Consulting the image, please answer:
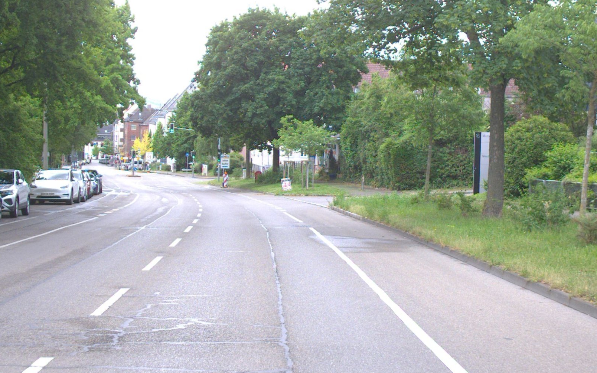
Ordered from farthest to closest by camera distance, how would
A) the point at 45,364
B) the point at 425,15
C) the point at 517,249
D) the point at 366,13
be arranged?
the point at 366,13 → the point at 425,15 → the point at 517,249 → the point at 45,364

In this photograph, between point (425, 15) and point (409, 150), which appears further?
point (409, 150)

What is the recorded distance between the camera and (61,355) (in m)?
10.7

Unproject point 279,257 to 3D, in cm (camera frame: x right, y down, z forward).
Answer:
(-35, 126, 2284)

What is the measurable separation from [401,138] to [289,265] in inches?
2244

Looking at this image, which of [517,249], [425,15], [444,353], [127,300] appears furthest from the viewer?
[425,15]

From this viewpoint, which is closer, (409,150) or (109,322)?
(109,322)

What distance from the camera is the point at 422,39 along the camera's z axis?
33608mm

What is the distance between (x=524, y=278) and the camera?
1791cm

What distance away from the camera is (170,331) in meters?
12.2

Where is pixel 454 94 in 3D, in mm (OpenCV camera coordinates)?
(4930, -2881, 40125)

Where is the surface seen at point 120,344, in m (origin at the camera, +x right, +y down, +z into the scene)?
(-1.59, 1.41, 11.34)

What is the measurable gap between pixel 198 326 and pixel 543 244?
1039 centimetres

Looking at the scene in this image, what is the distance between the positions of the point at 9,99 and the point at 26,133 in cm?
952

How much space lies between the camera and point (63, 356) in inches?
413

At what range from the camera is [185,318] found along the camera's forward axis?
13.4m

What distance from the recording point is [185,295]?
1583 cm

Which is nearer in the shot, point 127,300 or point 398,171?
point 127,300

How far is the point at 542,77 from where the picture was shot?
27.5m

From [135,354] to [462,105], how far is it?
29.8 meters

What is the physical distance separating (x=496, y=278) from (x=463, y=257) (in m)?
4.19

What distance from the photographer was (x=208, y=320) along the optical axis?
13157 mm

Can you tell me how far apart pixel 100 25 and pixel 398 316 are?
109 ft
